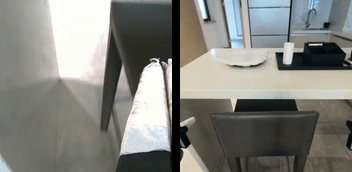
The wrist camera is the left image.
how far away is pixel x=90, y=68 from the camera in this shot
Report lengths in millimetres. 1193 mm.
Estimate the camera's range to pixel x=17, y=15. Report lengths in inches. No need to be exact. Around 17 in.
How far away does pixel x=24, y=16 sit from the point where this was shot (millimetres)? Around 482 mm.
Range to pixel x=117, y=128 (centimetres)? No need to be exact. Approximately 99 cm.
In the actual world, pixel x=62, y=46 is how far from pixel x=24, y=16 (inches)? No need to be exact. 32 in or so.
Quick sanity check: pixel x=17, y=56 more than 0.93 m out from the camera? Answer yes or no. no
